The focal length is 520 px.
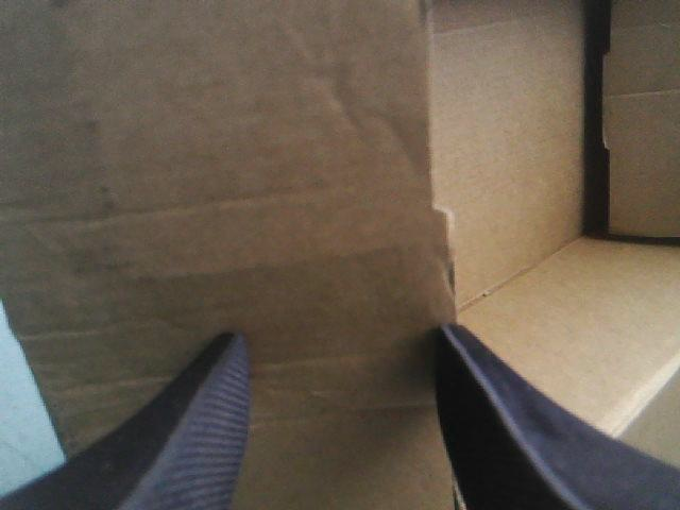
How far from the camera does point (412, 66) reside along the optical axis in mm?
99

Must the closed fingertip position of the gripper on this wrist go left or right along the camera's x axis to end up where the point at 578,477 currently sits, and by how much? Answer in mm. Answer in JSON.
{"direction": "right", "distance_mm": 27}

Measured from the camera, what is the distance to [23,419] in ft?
1.111

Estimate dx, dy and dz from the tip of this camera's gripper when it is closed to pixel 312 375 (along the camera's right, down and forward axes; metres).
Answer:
(-0.007, 0.003, 0.002)

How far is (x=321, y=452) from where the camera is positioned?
0.131m

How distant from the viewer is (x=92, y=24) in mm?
94

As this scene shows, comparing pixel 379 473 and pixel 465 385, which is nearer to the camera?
pixel 465 385

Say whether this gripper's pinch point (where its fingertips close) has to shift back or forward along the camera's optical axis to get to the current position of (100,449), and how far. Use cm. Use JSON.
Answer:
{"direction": "back", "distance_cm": 4.6}

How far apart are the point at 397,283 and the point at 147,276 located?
0.054 meters

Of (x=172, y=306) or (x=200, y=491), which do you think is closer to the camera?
(x=200, y=491)

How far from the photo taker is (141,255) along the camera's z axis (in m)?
0.110

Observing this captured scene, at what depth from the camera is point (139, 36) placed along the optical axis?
0.095 metres

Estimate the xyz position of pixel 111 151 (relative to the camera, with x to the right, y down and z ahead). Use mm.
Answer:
(-44, -15, 102)

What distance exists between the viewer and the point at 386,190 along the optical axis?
0.107 m

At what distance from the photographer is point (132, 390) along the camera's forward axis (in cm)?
12.2

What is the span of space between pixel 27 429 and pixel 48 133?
1.018 ft

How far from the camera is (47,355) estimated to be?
118 mm

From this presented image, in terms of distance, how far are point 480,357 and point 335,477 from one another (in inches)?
2.33

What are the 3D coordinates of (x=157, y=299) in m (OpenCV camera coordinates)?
(-0.038, 0.015, 0.114)

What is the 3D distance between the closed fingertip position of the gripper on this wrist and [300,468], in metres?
0.033

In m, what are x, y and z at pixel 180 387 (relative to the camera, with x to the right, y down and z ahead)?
(-0.027, 0.027, 0.091)

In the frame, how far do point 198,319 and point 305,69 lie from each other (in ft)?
0.191

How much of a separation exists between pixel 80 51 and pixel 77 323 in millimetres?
57
